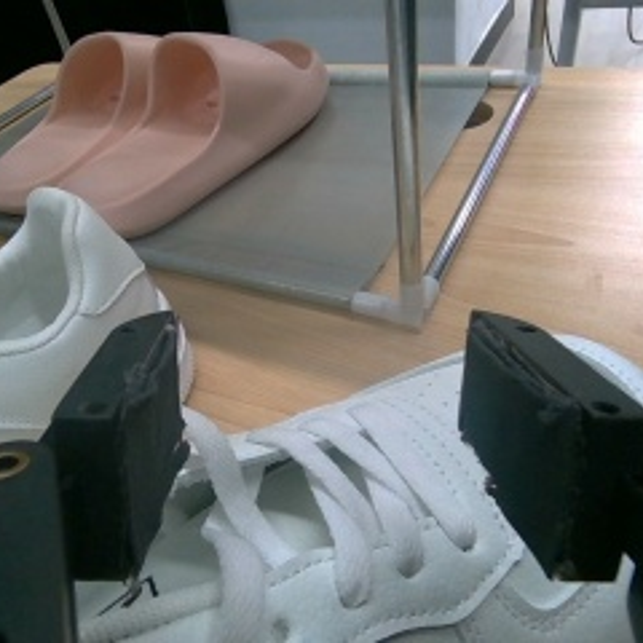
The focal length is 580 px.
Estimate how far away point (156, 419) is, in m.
0.084
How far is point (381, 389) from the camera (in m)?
0.177
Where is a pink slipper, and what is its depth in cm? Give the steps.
Location: (95, 113)
Edge pixels: (14, 212), (137, 36)
Span in the image = √((137 − 14)² + (212 − 36)²) = 215 px
Actual span ≈ 16.1 cm
Distance = focal length × actual span ÷ span in the image = 580 × 16.1 ÷ 215 = 43.4 cm
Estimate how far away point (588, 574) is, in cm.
7.5
